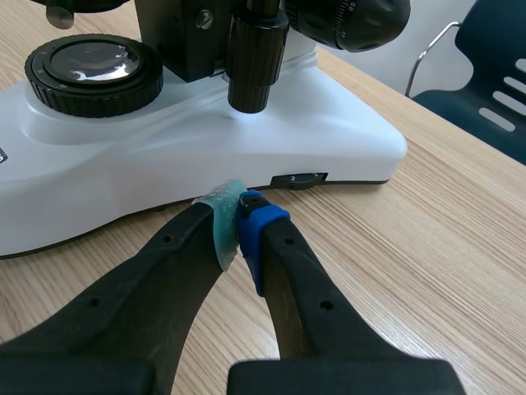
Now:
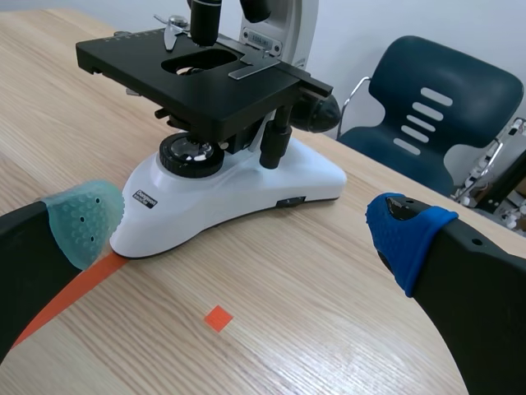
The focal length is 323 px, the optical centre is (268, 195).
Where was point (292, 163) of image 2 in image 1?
[308, 111]
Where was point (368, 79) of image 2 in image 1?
[457, 25]
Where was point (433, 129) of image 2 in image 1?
out of view
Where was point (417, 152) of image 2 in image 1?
[511, 128]
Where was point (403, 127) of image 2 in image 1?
[495, 94]
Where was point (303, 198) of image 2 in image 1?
[323, 176]
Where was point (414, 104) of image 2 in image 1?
[518, 62]
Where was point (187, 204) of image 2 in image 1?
[63, 167]
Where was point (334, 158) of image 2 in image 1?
[391, 117]
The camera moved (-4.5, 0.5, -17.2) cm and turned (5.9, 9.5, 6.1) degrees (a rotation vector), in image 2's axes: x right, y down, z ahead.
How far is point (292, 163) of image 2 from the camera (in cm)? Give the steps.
Match in image 1: (308, 111)
Lens distortion: small
With the camera's turn undone = (308, 111) rotated by (-5.9, -9.5, -6.1) degrees = (247, 145)
Disparity in x = 247 - 292 = -45 px
Pixels from centre = 247 - 268 = -21 px
Depth = (focal length × move right - pixels from centre × move ahead) / disparity = (323 × (-4.5) - (-21) × (-17.2)) / (-45) = (-1453.5 - 361.2) / (-45) = -1814.7 / (-45) = 40.3 cm
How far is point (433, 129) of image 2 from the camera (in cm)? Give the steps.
Match in image 1: out of view, so can't triangulate
Depth by eye ≈ 114.3 cm
